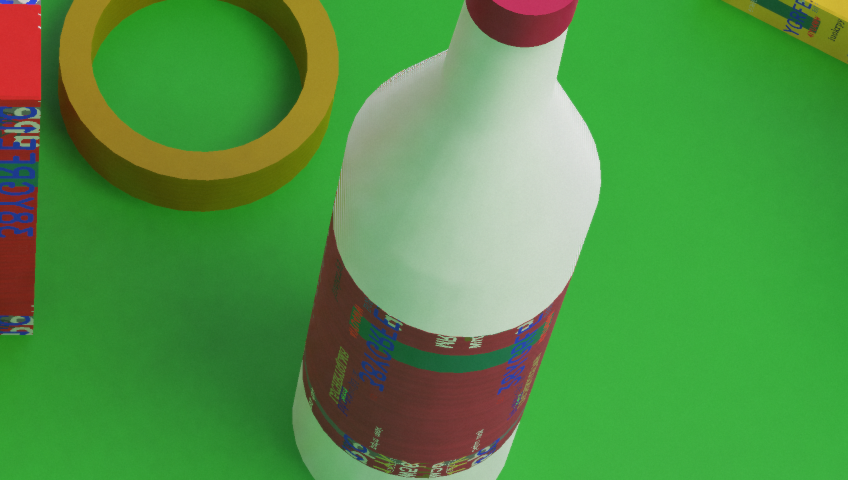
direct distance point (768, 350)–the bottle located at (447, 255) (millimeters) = 247
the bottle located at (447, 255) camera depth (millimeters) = 972
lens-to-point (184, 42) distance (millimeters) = 1216
